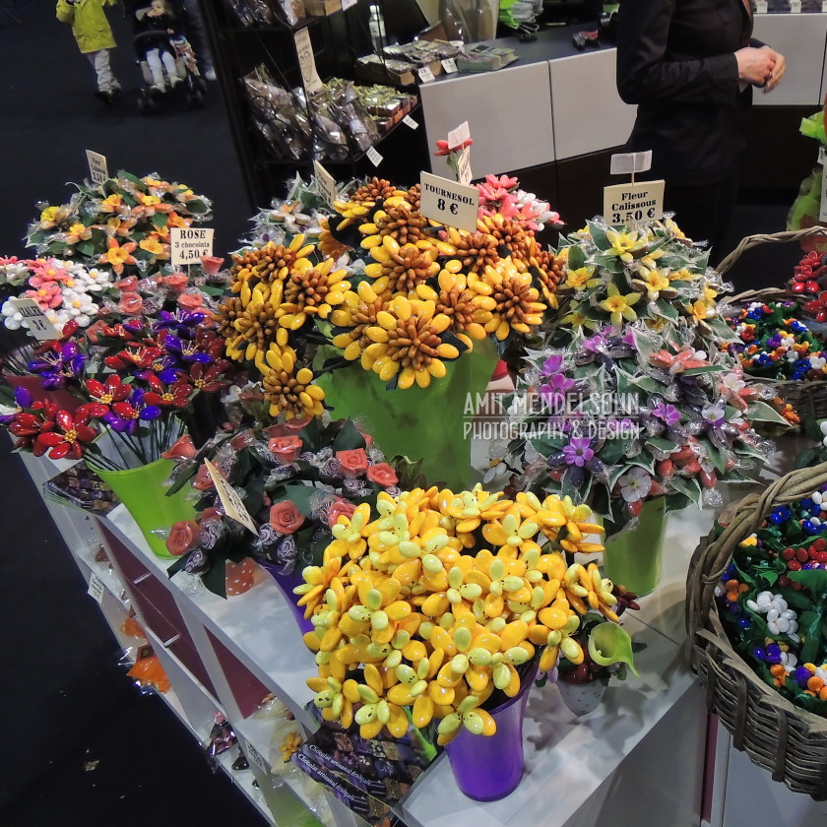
the basket handle at [781, 239] observed depth (feet) = 5.7
direct distance the green plastic vase at [419, 413]–the basket handle at [781, 239] (feet) = 2.2
the purple plastic vase at [494, 751] or the green plastic vase at [419, 413] farther away = green plastic vase
more remote of the point at [49, 303] and the point at [674, 105] = point at [674, 105]
estimated depth of the point at [463, 705] (feet) = 3.5
distance from camera to the point at [651, 657] (feet) = 4.6
distance between the purple plastic vase at [494, 751] and the point at [674, 105] (feet) = 4.8
